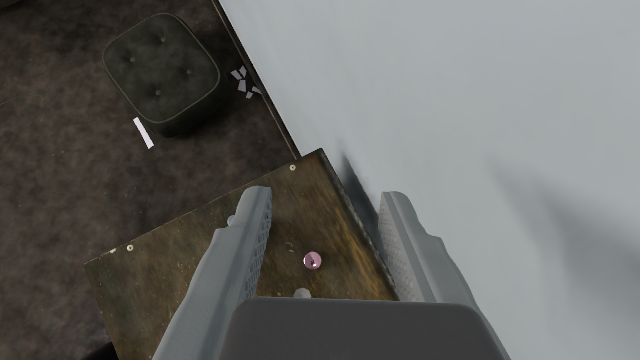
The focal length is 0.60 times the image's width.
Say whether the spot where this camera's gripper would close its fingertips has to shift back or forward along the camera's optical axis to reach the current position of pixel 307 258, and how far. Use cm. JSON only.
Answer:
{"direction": "forward", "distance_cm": 35.1}

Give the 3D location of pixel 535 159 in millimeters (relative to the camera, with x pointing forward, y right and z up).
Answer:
(206, 113, 11)

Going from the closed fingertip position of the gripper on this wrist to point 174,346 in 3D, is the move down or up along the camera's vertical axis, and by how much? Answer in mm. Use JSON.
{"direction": "down", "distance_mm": 23}

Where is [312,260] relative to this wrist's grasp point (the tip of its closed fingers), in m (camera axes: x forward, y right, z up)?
(0.350, -0.012, -0.095)

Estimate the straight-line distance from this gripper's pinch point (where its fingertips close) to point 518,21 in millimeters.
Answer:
119

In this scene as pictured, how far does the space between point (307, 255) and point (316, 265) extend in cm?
1.8

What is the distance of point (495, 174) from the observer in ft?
0.81

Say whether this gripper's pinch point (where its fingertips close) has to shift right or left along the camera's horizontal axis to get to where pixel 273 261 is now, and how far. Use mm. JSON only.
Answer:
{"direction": "left", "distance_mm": 68}

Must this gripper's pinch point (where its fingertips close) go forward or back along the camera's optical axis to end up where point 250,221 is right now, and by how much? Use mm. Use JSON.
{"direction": "back", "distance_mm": 35}

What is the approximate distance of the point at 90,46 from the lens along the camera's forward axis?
127.2 centimetres

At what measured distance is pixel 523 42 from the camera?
17.7 centimetres

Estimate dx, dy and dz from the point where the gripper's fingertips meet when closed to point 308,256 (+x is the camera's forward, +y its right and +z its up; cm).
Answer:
(35.2, -1.8, -9.0)

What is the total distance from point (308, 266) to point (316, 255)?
0.02 metres

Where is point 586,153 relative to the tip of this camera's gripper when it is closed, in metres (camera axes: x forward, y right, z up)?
(0.005, 0.115, 0.023)

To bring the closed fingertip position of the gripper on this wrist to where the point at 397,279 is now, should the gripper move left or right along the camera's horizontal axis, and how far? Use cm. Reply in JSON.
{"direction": "right", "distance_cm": 2.3}

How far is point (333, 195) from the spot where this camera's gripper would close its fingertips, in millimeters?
406

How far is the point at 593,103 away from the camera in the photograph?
15.8 cm

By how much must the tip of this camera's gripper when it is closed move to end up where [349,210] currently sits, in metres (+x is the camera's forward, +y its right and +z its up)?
(0.401, 0.040, -0.033)

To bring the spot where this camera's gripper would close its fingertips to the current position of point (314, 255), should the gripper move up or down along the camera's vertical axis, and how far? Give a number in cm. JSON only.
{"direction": "down", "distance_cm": 8.9}

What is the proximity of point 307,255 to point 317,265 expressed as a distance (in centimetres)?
1.9
